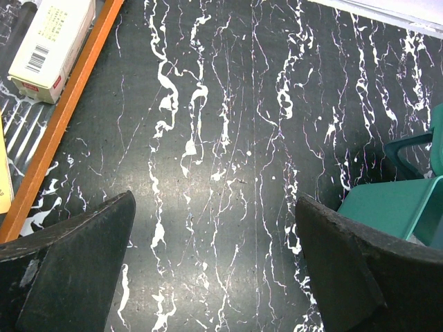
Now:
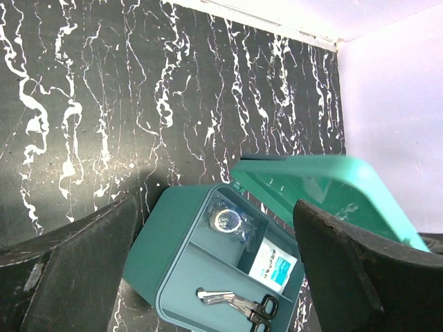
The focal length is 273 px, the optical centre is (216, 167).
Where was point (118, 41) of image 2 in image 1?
[245, 31]
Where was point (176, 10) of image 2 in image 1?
[302, 4]
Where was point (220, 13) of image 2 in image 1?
[346, 8]
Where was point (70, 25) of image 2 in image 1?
[205, 16]
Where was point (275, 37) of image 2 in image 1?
[407, 33]
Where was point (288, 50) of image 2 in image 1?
[424, 47]
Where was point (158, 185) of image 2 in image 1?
[273, 178]
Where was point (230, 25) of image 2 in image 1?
[356, 20]
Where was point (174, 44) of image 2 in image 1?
[298, 37]
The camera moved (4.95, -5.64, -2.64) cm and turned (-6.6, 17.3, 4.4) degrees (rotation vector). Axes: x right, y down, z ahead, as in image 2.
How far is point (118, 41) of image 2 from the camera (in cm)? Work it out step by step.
Same point in image 1: (245, 31)
Lens distortion: small
With the camera's turn undone = (245, 31) rotated by (6.6, -17.3, -4.4) degrees = (148, -13)
Shift in y = -13 - 41 = -54 px
Pixels from centre = -13 - 167 = -180 px
Depth = (focal length · move down - pixels from centre · move ahead) / shift = (273 · (-5.64) - (-180) · (-2.64)) / (-54) = (-1539.72 - 475.2) / (-54) = -2014.92 / (-54) = 37.3 cm
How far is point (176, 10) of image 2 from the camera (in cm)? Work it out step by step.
Same point in image 1: (302, 4)
Lens distortion: small
With the camera's turn undone = (302, 4) rotated by (6.6, -17.3, -4.4) degrees = (206, -37)
Shift in y = -37 - 10 = -47 px
Pixels from centre = -37 - 167 = -204 px
Depth = (focal length · move down - pixels from centre · move ahead) / shift = (273 · (-5.64) - (-204) · (-2.64)) / (-47) = (-1539.72 - 538.56) / (-47) = -2078.28 / (-47) = 44.2 cm
